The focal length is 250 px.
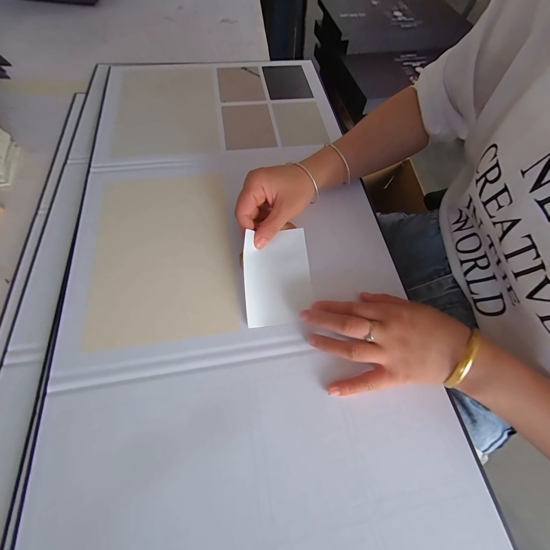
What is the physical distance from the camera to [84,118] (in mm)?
405

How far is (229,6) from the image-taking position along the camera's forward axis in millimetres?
615

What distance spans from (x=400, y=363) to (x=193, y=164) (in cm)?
36.8

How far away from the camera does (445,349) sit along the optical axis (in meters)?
0.225

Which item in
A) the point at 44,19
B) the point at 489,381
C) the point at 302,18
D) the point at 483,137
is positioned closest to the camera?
the point at 489,381

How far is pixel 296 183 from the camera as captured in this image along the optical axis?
0.282 m

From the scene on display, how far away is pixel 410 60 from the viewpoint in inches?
53.48

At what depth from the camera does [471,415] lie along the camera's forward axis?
33.5 centimetres

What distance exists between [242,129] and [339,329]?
417mm

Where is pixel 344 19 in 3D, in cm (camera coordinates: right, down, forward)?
(36.6, -134.0, 131.2)

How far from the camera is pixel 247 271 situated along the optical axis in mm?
285

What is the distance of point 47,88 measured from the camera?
0.466 meters

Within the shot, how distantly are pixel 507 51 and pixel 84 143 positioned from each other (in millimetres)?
528

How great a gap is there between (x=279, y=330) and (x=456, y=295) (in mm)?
219

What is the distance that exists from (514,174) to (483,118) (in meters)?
0.111

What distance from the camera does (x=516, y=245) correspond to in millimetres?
213

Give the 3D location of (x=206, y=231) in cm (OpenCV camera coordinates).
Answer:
(-9.2, -5.8, 33.6)

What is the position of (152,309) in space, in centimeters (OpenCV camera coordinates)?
(-13.5, 3.8, 27.7)

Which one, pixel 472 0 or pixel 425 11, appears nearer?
pixel 425 11

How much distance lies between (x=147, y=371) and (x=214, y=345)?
0.224 ft

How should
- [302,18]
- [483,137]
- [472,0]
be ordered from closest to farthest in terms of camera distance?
[483,137], [302,18], [472,0]

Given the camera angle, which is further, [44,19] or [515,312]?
[44,19]

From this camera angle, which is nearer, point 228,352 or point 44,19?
point 228,352
